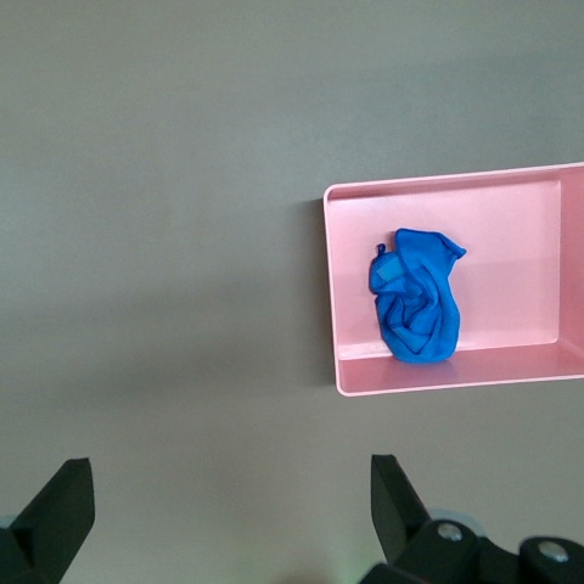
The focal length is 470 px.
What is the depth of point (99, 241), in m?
0.621
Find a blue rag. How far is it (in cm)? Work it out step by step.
Pixel: (419, 313)
Endpoints: (409, 361), (420, 231)
Size in pixels = sqrt((420 - 409)^2 + (361 - 231)^2) = 130 px
Actual size: about 16.6 cm
Depth = focal length * actual size / size in pixels = 470 * 16.6 / 130 = 60.0 cm
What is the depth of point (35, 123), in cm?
59.8
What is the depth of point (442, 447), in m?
0.653
